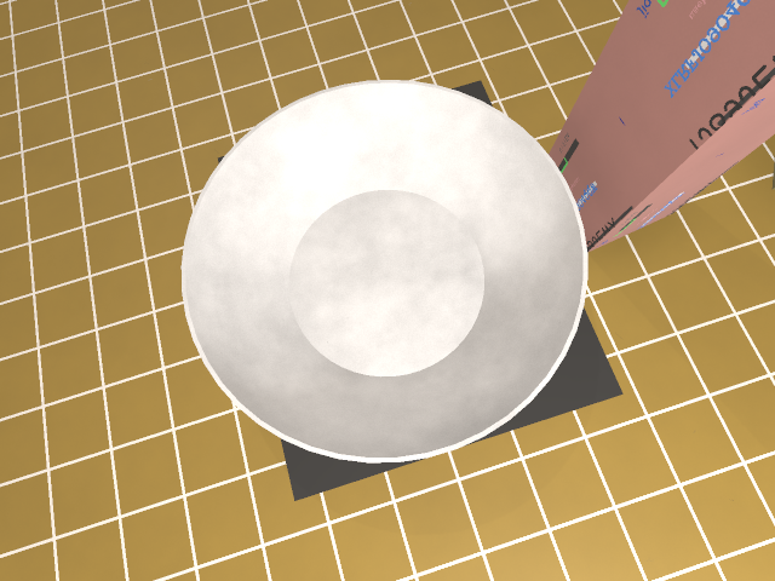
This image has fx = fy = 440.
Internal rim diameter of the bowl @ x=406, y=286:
24 centimeters
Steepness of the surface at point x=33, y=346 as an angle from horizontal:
0 deg
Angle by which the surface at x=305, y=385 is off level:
46 deg
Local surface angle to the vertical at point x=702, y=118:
0 deg
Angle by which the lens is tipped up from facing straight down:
16 deg
